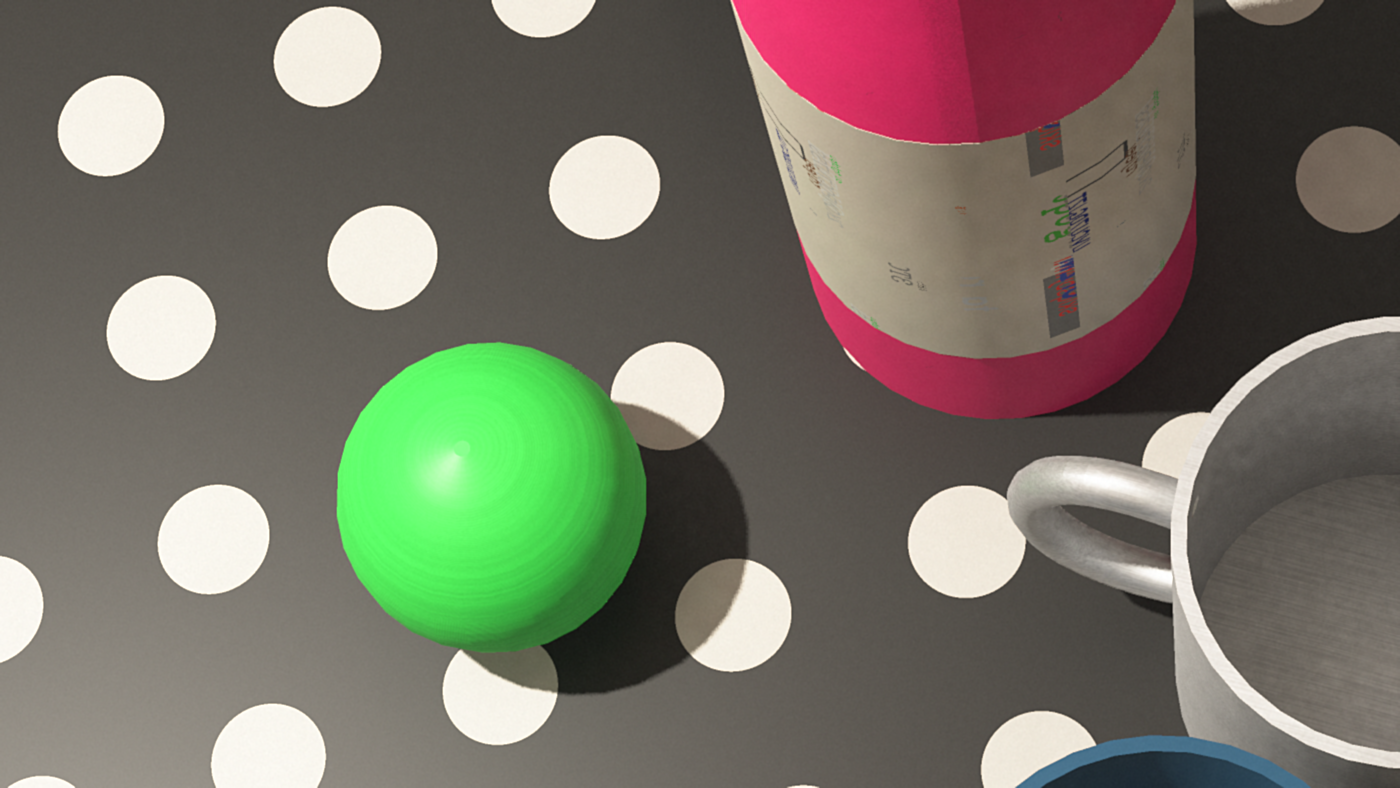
range the ball @ (491, 497) to the mug @ (1267, 555) (cm): 17.0
the ball @ (491, 497) depth estimate (cm): 76.1
measured distance the point at (1399, 533) to the point at (798, 742) (cm): 13.8
